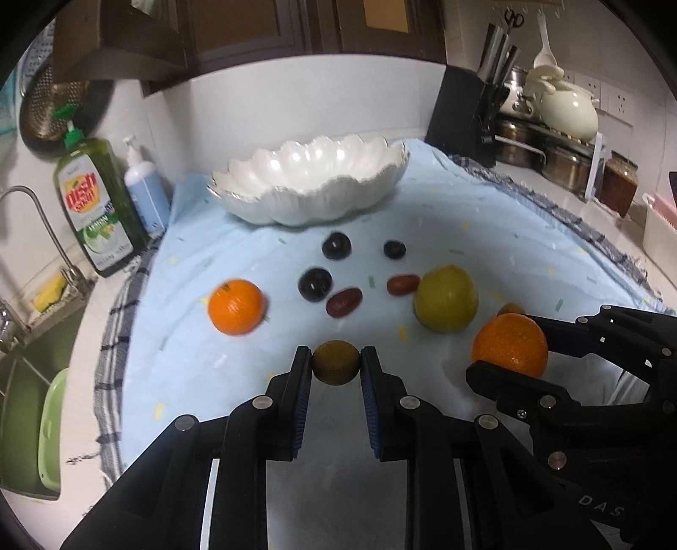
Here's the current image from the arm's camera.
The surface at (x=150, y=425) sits 134 millimetres from the camera.
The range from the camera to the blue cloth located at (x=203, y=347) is 189 millimetres.
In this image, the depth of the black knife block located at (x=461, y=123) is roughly 419 millimetres.
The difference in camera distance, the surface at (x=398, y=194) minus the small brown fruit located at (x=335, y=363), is 245 millimetres.
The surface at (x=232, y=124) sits 378 millimetres from the camera.
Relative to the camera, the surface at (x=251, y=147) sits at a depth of 425 millimetres.
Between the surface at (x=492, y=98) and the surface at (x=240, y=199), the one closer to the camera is the surface at (x=240, y=199).
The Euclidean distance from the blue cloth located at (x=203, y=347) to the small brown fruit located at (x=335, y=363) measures 133 millimetres.
